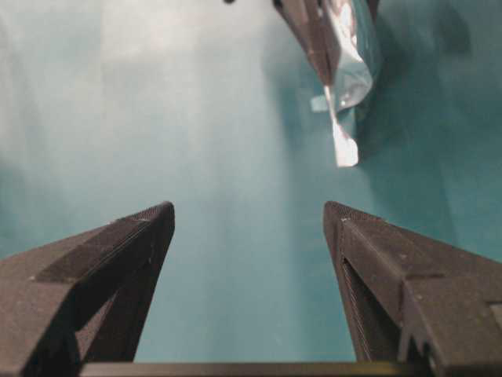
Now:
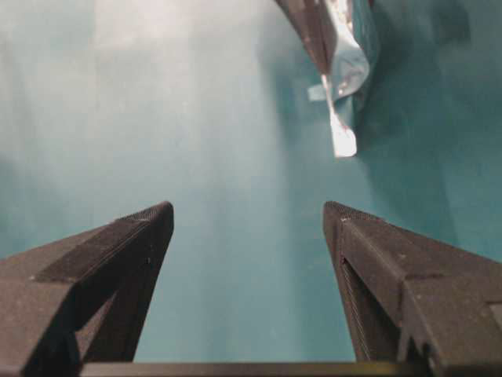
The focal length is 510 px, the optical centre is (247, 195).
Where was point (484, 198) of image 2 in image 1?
[484, 206]
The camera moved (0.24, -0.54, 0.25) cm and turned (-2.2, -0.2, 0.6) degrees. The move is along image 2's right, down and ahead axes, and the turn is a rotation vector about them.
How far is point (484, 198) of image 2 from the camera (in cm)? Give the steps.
Same point in image 1: (484, 206)
Lens distortion: small
Corrected for the turn = (484, 206) rotated by (2.2, 0.2, -0.6) degrees = (486, 184)
Shift in y = 184 − 198 = -14 px
Pixels from centre = 184 − 195 = -11 px
Depth = (focal length × move down − pixels from centre × move ahead) / shift = (510 × (-0.54) − (-11) × 0.25) / (-14) = (-275.4 − (-2.75)) / (-14) = -272.65 / (-14) = 19.5 cm
